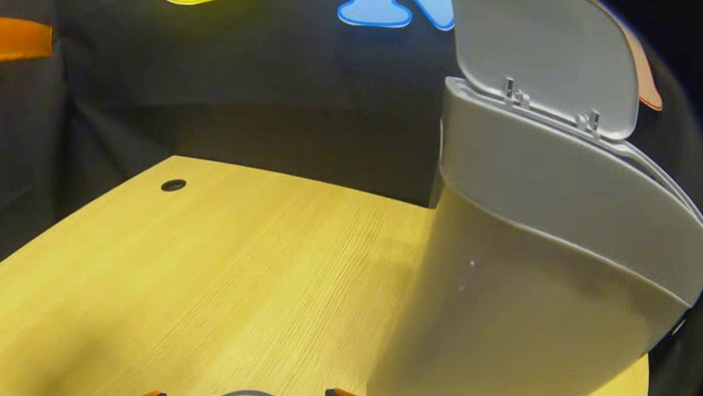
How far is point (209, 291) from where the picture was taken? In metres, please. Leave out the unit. 0.328
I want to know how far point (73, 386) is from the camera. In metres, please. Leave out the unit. 0.167
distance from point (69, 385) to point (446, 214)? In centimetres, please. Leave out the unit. 36.6
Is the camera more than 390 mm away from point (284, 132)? yep
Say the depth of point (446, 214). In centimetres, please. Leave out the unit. 15.3
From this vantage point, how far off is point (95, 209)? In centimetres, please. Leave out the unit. 46.0
